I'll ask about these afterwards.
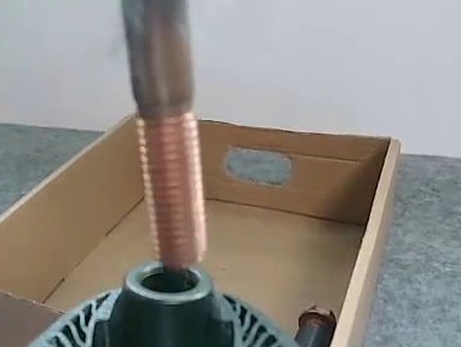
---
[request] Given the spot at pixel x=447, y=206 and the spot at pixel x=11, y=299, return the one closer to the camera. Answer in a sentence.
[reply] In the depth comparison of the spot at pixel x=447, y=206 and the spot at pixel x=11, y=299, the closer one is the spot at pixel x=11, y=299.
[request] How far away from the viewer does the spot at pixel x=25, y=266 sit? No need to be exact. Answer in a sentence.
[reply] The spot at pixel x=25, y=266 is at a depth of 29 centimetres.
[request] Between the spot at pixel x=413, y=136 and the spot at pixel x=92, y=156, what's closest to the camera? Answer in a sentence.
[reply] Out of the spot at pixel x=413, y=136 and the spot at pixel x=92, y=156, closest to the camera is the spot at pixel x=92, y=156.
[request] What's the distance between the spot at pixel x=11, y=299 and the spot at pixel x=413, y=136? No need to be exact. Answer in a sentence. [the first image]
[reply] Going straight from the spot at pixel x=11, y=299 to the spot at pixel x=413, y=136 covers 33 centimetres.
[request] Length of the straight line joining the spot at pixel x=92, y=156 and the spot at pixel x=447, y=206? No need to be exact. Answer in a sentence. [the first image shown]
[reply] distance from the spot at pixel x=92, y=156 to the spot at pixel x=447, y=206 is roughly 24 centimetres
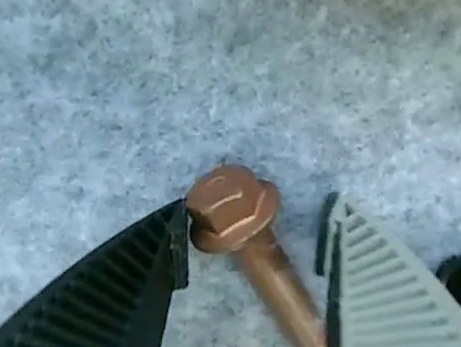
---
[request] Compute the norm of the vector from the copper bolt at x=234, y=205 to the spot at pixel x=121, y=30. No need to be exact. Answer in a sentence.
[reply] Going straight from the copper bolt at x=234, y=205 to the spot at pixel x=121, y=30 covers 4 centimetres.
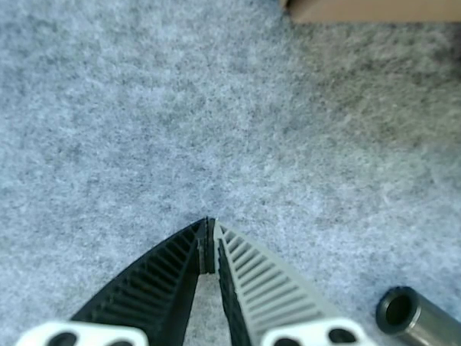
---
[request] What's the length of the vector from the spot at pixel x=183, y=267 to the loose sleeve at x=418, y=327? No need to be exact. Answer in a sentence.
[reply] Going straight from the spot at pixel x=183, y=267 to the loose sleeve at x=418, y=327 covers 7 centimetres.
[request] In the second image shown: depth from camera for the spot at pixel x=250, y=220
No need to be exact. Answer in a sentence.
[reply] The range from the camera to the spot at pixel x=250, y=220 is 11 centimetres.
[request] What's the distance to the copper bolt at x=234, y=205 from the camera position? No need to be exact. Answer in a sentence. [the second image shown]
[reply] By my estimate, the copper bolt at x=234, y=205 is 11 centimetres from the camera.
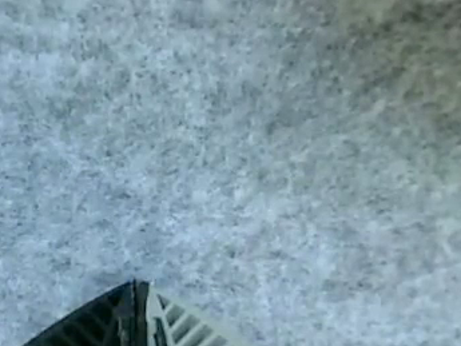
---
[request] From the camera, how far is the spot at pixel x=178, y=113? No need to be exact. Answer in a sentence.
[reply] The spot at pixel x=178, y=113 has a depth from the camera of 10 centimetres.
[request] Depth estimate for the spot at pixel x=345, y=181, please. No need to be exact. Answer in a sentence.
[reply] The spot at pixel x=345, y=181 has a depth from the camera of 11 centimetres.
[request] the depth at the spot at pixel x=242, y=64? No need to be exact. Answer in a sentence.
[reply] The range from the camera to the spot at pixel x=242, y=64 is 10 centimetres.
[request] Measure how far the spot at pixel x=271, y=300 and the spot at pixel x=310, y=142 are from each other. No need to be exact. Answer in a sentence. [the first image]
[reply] The spot at pixel x=310, y=142 lies at a distance from the spot at pixel x=271, y=300 of about 11 centimetres.
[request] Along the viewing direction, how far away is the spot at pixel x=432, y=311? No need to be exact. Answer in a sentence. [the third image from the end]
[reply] By my estimate, the spot at pixel x=432, y=311 is 9 centimetres from the camera.
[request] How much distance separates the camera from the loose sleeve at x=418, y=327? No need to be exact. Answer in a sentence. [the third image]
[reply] The distance between the camera and the loose sleeve at x=418, y=327 comes out to 10 centimetres.
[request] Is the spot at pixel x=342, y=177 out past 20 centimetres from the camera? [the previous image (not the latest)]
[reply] nope
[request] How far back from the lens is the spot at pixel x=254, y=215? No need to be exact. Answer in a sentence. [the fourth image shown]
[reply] By my estimate, the spot at pixel x=254, y=215 is 11 centimetres from the camera.
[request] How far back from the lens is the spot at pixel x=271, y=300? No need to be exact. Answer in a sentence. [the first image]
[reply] By my estimate, the spot at pixel x=271, y=300 is 31 centimetres from the camera.
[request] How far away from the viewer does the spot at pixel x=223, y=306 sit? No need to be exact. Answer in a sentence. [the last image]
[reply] By my estimate, the spot at pixel x=223, y=306 is 11 centimetres from the camera.
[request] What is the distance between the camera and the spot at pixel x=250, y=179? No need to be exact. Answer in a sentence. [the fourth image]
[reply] The depth of the spot at pixel x=250, y=179 is 10 centimetres.
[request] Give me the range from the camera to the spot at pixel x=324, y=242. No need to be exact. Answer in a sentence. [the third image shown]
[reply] The spot at pixel x=324, y=242 has a depth from the camera of 11 centimetres.
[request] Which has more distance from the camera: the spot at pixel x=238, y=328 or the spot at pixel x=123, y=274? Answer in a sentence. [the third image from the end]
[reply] Of the spot at pixel x=123, y=274 and the spot at pixel x=238, y=328, the one with the larger depth is the spot at pixel x=238, y=328.
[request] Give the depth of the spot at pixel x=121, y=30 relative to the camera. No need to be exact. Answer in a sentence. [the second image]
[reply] Along the camera's viewing axis, the spot at pixel x=121, y=30 is 10 centimetres out.
